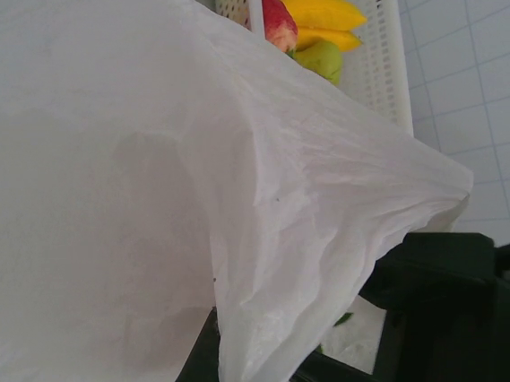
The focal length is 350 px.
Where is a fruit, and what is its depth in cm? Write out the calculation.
Position in the image: (280, 28)
Opposite edges: (264, 22), (293, 19)
Size in pixels = √((293 − 264)² + (22 − 19)²) = 29 px
Actual size ≈ 2.7 cm
Distance = focal length × actual size ÷ size in pixels = 350 × 2.7 ÷ 29 = 32.6 cm
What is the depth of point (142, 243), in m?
0.241
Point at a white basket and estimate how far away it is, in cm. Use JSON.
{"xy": [374, 76], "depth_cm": 47.3}
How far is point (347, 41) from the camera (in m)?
0.460
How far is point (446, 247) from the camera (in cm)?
12.8
